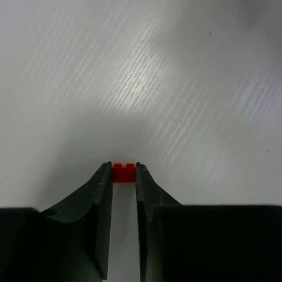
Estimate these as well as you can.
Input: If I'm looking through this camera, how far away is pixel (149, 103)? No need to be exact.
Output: Somewhere near 146 millimetres.
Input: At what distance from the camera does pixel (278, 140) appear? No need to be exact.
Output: 158 millimetres from the camera.
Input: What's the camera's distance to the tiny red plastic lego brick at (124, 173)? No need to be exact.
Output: Somewhere near 142 millimetres.
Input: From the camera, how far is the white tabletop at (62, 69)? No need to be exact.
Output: 138 millimetres, roughly.
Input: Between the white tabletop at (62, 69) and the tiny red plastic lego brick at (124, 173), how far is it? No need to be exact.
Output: Estimated: 73 millimetres.
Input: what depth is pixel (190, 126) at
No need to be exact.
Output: The depth is 150 millimetres.
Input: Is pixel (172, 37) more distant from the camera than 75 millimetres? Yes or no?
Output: yes
